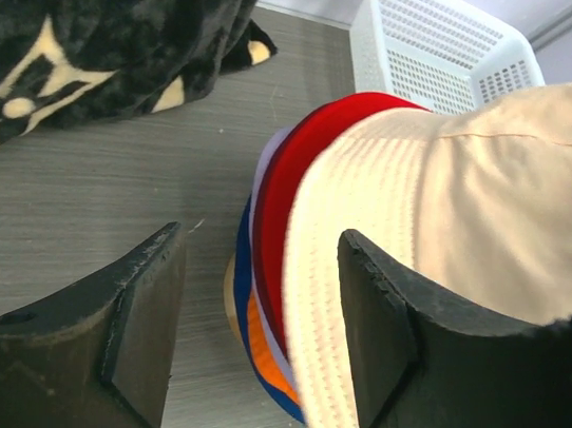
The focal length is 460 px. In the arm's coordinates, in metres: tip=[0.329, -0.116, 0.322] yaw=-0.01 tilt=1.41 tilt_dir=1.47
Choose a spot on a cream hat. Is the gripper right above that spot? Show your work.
Cream hat: pixel (535, 197)
Going straight down, the gripper lands at: (102, 360)
Offset right in the picture ≈ 0.168 m
Offset up in the picture ≈ 0.055 m
Picture right, in the arm's axes = (cos(yaw), sin(yaw)) = (cos(-0.01), sin(-0.01)) = (1.000, -0.010)
Picture up, in the arm's axes = (-sin(yaw), cos(yaw)) = (0.010, 1.000)
Move = offset right × picture right + offset up × picture up = 0.168 × (1.000, -0.010) + 0.055 × (0.010, 1.000) = (0.169, 0.053) m
Goal = tip + move = (0.329, -0.116) + (0.169, 0.053) = (0.498, -0.063) m
Distance to move = √(0.169² + 0.053²) = 0.177 m
Lined up (within 0.02 m)? 0.177 ≥ 0.02, so no
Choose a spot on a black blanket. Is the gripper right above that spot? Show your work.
Black blanket: pixel (4, 28)
Going straight down, the gripper lands at: (102, 360)
Offset right in the picture ≈ -0.112 m
Offset up in the picture ≈ 0.149 m
Picture right, in the arm's axes = (cos(yaw), sin(yaw)) = (cos(-0.01), sin(-0.01)) = (1.000, -0.010)
Picture up, in the arm's axes = (-sin(yaw), cos(yaw)) = (0.010, 1.000)
Move = offset right × picture right + offset up × picture up = -0.112 × (1.000, -0.010) + 0.149 × (0.010, 1.000) = (-0.111, 0.150) m
Goal = tip + move = (0.329, -0.116) + (-0.111, 0.150) = (0.218, 0.034) m
Distance to move = √((-0.111)² + 0.150²) = 0.187 m
Lined up (within 0.02 m)? 0.187 ≥ 0.02, so no
